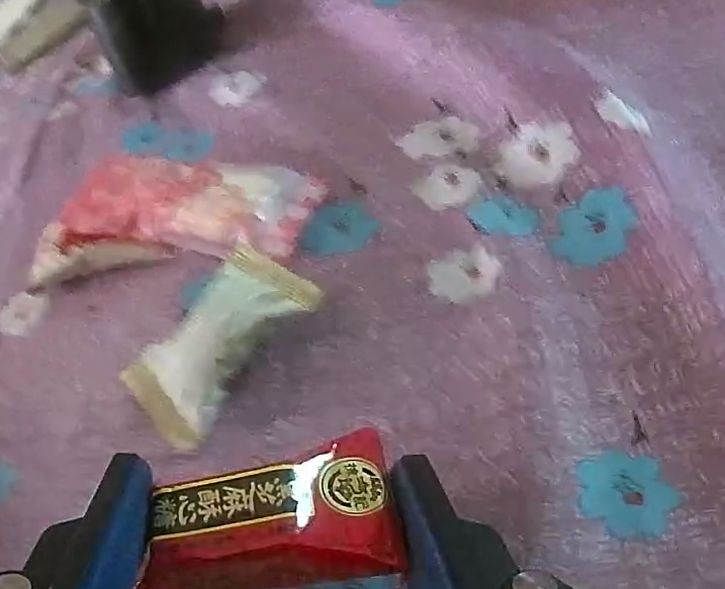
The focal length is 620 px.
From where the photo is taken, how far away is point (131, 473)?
0.332 feet

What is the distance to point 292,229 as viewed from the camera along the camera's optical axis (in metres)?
0.186

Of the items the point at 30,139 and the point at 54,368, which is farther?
the point at 30,139

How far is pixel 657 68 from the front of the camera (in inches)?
7.59

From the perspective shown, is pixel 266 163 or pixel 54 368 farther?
pixel 266 163

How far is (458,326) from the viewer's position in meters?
0.158

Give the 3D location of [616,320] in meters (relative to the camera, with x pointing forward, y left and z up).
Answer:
(0.145, -0.063, -0.006)

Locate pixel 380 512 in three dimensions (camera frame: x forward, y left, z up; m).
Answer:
(0.105, -0.004, -0.038)

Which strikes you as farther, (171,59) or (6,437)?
(171,59)

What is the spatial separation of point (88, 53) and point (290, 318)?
0.299 metres

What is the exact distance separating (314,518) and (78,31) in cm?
43.5

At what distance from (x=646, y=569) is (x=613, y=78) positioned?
0.497 feet

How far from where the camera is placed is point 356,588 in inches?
4.89

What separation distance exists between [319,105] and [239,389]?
121 millimetres

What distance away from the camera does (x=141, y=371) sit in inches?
6.57

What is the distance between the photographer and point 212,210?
0.623ft

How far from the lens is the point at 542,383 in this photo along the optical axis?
0.142 meters

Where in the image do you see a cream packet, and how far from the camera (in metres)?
(220,334), 0.157 metres

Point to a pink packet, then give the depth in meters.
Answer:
(180,203), 0.196 meters
